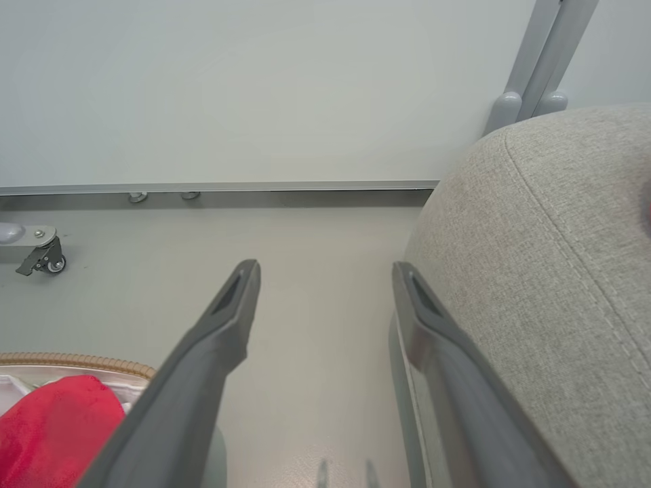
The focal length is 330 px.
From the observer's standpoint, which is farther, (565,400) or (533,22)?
(533,22)

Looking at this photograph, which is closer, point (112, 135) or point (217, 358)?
point (217, 358)

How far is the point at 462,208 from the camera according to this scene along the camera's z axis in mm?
243

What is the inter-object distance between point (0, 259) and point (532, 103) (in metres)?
0.96

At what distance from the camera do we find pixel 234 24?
41.1 centimetres

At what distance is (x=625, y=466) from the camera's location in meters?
0.12

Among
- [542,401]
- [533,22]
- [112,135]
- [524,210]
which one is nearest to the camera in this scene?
[542,401]

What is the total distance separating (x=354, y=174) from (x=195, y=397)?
0.55m

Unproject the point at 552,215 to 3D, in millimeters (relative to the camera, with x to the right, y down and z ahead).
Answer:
(125, -16, 186)

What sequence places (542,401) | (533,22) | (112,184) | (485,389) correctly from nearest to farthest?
(485,389) < (542,401) < (533,22) < (112,184)

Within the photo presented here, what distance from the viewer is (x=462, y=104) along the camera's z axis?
49.7 cm

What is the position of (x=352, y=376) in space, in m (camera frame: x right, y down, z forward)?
(0.036, 0.178, 0.449)

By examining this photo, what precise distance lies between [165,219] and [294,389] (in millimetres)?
427

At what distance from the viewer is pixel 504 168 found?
22.7 centimetres

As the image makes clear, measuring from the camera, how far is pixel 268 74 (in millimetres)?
459

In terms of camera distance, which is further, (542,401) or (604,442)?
(542,401)

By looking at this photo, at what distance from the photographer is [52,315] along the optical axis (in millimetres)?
509

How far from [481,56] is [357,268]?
35.6 cm

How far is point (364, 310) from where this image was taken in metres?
0.52

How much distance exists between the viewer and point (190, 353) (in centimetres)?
7.2

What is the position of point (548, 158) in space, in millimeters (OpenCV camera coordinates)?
(140, -54, 210)

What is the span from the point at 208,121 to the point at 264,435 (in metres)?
0.45

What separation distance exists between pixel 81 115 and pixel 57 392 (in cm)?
41.7
